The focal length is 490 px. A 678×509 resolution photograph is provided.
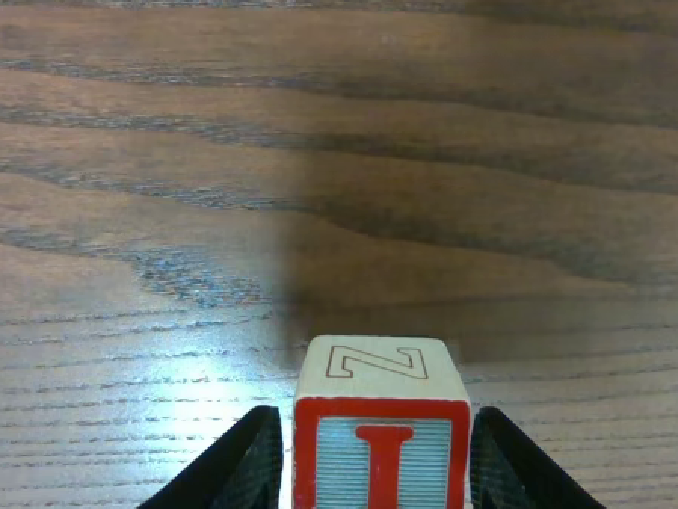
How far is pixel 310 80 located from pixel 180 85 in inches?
1.06

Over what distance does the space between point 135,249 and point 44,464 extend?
58mm

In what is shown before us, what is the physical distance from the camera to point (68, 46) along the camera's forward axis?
4.09 inches

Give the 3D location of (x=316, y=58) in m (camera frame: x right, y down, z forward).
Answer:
(-0.004, -0.040, 0.101)

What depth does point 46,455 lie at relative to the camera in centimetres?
12.0

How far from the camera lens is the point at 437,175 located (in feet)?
0.34

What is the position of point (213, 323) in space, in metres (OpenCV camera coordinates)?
(-0.028, 0.016, 0.112)

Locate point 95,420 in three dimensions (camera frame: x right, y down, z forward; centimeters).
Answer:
(-5.7, 3.9, 11.8)

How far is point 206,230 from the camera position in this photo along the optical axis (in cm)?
10.9

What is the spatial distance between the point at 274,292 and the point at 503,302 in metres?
0.05

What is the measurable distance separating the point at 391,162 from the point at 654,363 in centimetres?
7.7

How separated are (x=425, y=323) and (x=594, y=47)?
6.8cm

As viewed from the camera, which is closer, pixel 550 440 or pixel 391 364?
pixel 391 364

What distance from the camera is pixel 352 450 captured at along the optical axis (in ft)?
0.27

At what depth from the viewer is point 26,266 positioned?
112mm

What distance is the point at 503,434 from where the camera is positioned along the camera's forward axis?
0.08m

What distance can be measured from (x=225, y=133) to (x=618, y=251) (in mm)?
89

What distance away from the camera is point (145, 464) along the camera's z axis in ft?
0.39

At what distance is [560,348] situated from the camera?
10.9 centimetres
